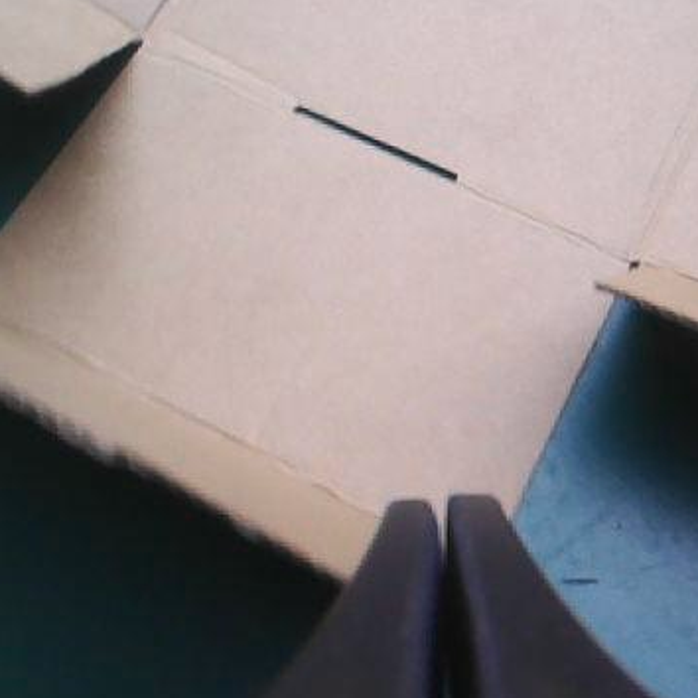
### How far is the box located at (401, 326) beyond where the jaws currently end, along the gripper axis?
16.5 centimeters

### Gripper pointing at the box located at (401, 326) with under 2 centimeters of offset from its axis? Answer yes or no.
no

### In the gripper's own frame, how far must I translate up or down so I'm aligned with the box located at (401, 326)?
3.3 centimeters down

